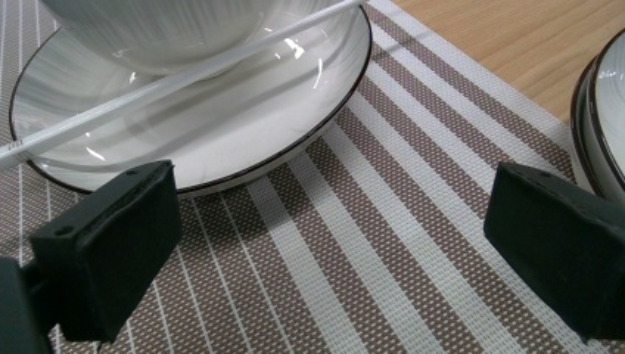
Point (619, 83) vs point (75, 304), which is nearer the lens? Answer in a sentence.
In the depth comparison of point (619, 83) and point (75, 304), the closer one is point (75, 304).
The plate @ (243, 126) vs the chopstick @ (164, 84), which is nearer the lens? Answer in a sentence.
In the depth comparison of the plate @ (243, 126) and the chopstick @ (164, 84), the closer one is the chopstick.
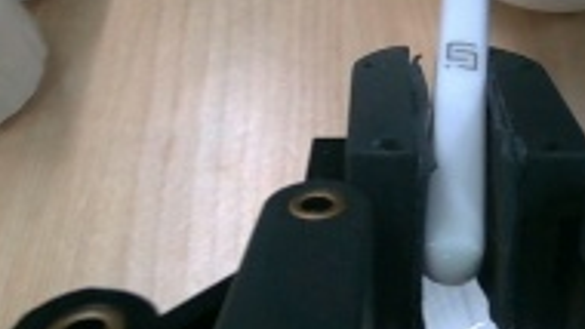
Point (491, 173) vs point (23, 198), which is nearer the lens? Answer in a sentence.
In the depth comparison of point (491, 173) and point (23, 198), the closer one is point (491, 173).
Point (414, 173) vs point (297, 146), which is nearer the lens? Answer in a sentence.
In the depth comparison of point (414, 173) and point (297, 146), the closer one is point (414, 173).
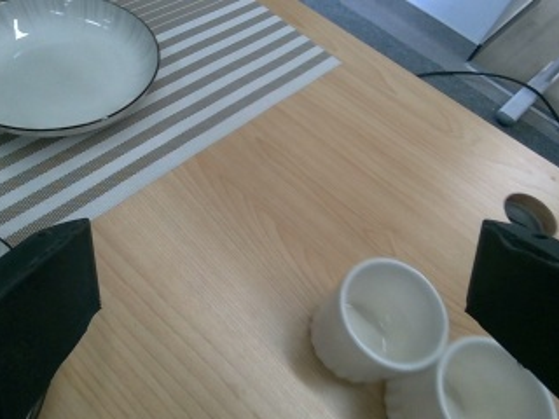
Point (20, 124) vs point (219, 376), which is nearer the lens? Answer in a sentence.
In the depth comparison of point (20, 124) and point (219, 376), the closer one is point (219, 376).
Point (201, 124) vs the white cups @ (388, 318), which is nearer the lens? Answer in a sentence.
In the depth comparison of point (201, 124) and the white cups @ (388, 318), the closer one is the white cups @ (388, 318).
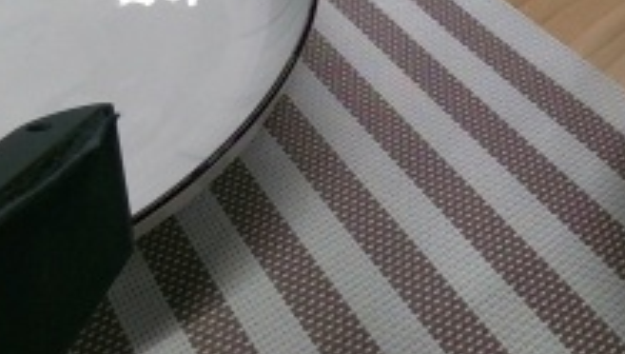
Point (406, 101) vs point (500, 332), which is nearer the lens? Answer in a sentence.
In the depth comparison of point (406, 101) and point (500, 332), the closer one is point (500, 332).
